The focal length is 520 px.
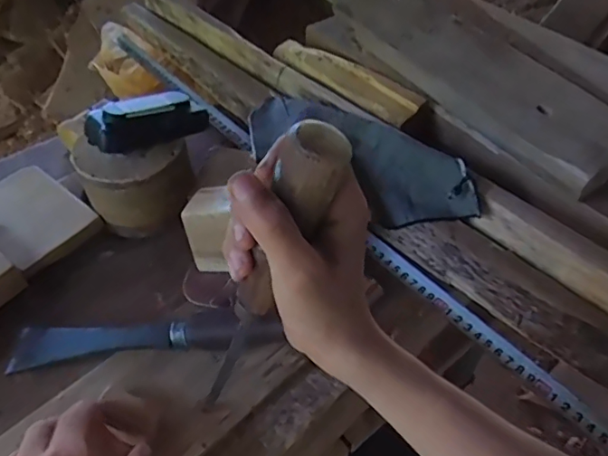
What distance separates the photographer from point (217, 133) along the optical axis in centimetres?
59.7

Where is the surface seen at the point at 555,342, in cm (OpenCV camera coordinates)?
(20.0, 9.1, 41.1)

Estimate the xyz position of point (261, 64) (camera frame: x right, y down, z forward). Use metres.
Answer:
(-0.052, -0.199, 0.630)

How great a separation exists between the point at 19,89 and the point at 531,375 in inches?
84.52

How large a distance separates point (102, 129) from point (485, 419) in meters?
0.363

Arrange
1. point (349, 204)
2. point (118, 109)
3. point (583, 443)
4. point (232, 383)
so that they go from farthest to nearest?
point (583, 443)
point (118, 109)
point (232, 383)
point (349, 204)

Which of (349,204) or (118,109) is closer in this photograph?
(349,204)

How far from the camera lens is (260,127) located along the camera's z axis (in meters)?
0.552

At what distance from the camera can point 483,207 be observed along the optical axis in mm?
467

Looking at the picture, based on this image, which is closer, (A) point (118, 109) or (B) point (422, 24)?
(A) point (118, 109)

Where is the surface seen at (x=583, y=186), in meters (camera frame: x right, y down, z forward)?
(0.246, -0.036, 0.456)

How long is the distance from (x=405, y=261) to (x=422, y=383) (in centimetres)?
21.6

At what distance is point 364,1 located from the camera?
0.632 m

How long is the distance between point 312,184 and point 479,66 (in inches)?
16.43

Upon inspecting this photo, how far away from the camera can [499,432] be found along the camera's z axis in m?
0.277

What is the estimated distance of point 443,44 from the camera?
0.582 m

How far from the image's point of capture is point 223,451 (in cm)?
36.4

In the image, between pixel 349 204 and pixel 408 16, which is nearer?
pixel 349 204

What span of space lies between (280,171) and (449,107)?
15.10 inches

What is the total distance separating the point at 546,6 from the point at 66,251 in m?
2.155

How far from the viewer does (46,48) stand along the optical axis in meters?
2.048

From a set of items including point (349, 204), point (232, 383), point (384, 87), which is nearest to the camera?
point (349, 204)

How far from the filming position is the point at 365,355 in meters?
0.251
